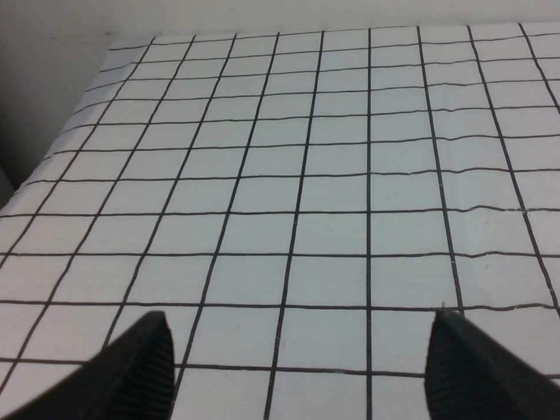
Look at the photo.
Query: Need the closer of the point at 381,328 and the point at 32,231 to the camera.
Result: In the comparison between the point at 381,328 and the point at 32,231, the closer to the camera is the point at 381,328.
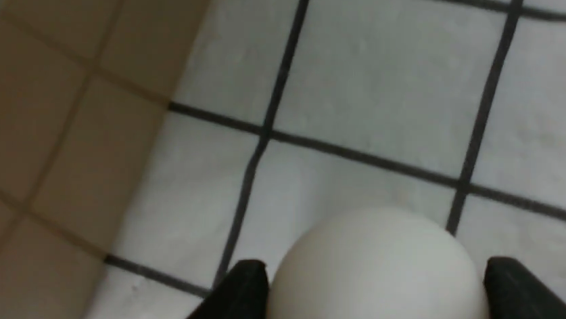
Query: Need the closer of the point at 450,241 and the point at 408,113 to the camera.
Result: In the comparison between the point at 450,241 and the point at 408,113, the closer to the camera is the point at 450,241.
